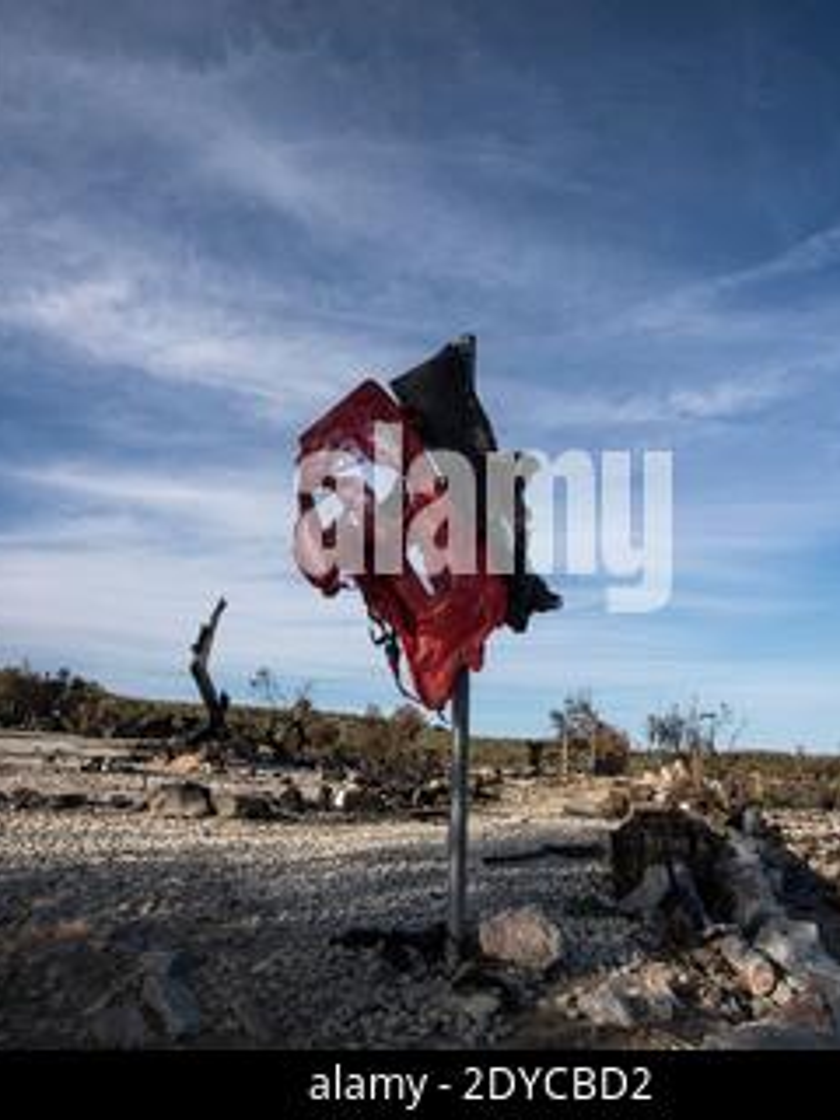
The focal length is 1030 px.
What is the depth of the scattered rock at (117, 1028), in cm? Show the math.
Endpoints: (90, 1030), (151, 1030)
Physical size ≈ 32.1 cm
Apparent size = 151 - 90 = 61 px
Depth = focal length * physical size / apparent size = 1030 * 32.1 / 61 = 542.0 cm
